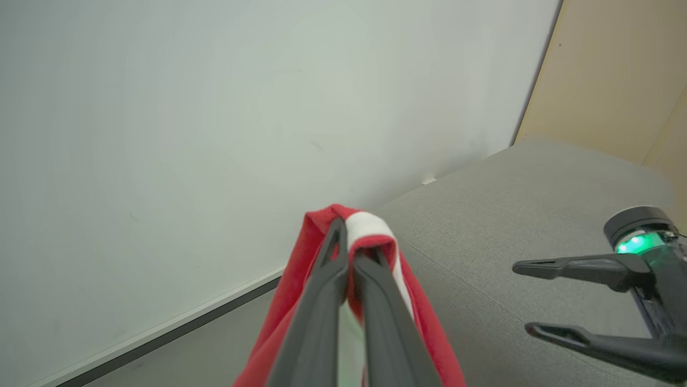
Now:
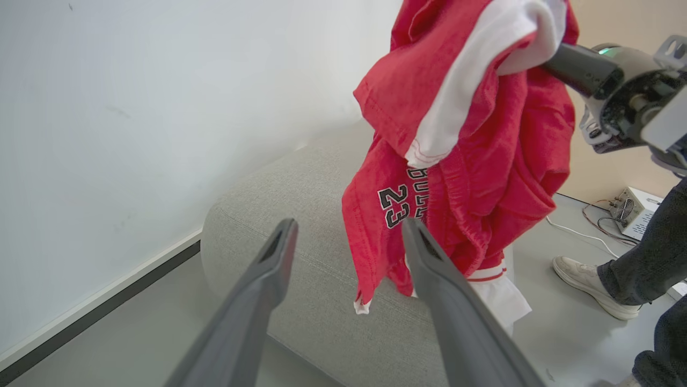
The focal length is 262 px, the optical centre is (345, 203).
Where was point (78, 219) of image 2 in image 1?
[283, 214]
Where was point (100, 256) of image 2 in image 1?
[287, 242]
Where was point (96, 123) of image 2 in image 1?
[306, 151]
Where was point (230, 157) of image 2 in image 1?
[378, 180]
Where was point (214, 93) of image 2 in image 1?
[377, 130]
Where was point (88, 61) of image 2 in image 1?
[310, 110]
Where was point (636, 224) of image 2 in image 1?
out of view
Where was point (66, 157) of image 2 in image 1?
[286, 172]
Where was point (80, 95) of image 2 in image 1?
[302, 133]
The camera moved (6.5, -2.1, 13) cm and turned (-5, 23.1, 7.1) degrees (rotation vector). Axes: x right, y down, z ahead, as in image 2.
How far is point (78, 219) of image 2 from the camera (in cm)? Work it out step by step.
In image 1: (283, 214)
Lens distortion: too large to triangulate
Depth by eye: about 47.4 cm
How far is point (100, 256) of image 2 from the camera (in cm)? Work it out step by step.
In image 1: (287, 242)
Lens distortion: too large to triangulate
Depth by eye: about 53.2 cm
